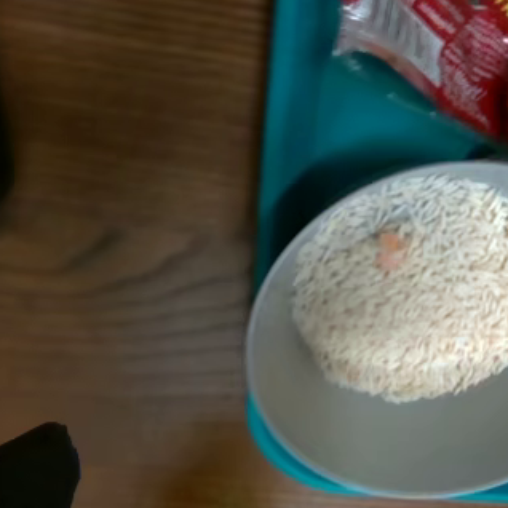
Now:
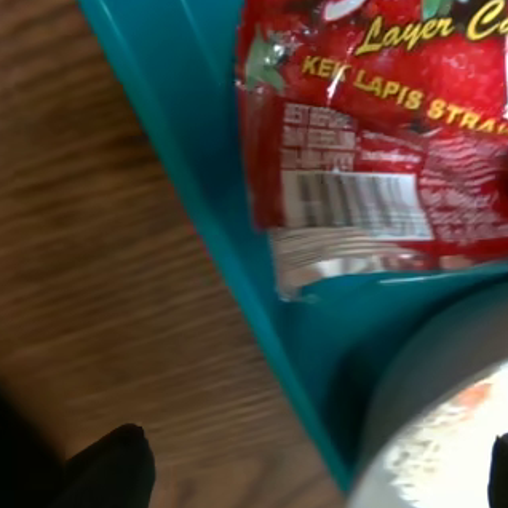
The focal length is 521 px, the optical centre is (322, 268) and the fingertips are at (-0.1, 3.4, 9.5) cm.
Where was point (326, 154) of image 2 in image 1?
out of view
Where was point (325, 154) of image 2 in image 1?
out of view
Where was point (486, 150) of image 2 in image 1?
[501, 47]
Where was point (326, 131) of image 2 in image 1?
out of view
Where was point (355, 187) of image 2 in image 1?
[408, 20]
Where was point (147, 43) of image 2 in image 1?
out of view
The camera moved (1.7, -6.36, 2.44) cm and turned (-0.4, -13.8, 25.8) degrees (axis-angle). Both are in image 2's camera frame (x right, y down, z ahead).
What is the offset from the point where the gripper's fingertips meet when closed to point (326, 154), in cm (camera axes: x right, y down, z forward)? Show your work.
Match in image 1: out of view, so can't triangulate
Estimated depth: about 11.0 cm
Right of the camera = (x - centre x) * depth / focal length = (326 - 322) * 11.0 / 521 = 0.1 cm
Down from the camera = (y - centre y) * depth / focal length = (154 - 268) * 11.0 / 521 = -2.4 cm
From the fingertips = (right, down, depth) - fingertips = (0.1, -2.4, 11.0) - (-0.1, 3.4, 9.5) = (0.2, -5.8, 1.5) cm
If I closed now, would that point be between the fingertips? no
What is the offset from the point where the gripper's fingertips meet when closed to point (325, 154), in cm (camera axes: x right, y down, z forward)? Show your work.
Match in image 1: out of view, so can't triangulate
Estimated depth: about 11.0 cm
Right of the camera = (x - centre x) * depth / focal length = (325 - 322) * 11.0 / 521 = 0.1 cm
Down from the camera = (y - centre y) * depth / focal length = (154 - 268) * 11.0 / 521 = -2.4 cm
From the fingertips = (right, down, depth) - fingertips = (0.1, -2.4, 11.0) - (-0.1, 3.4, 9.5) = (0.2, -5.8, 1.5) cm
If I closed now, would that point be between the fingertips? no
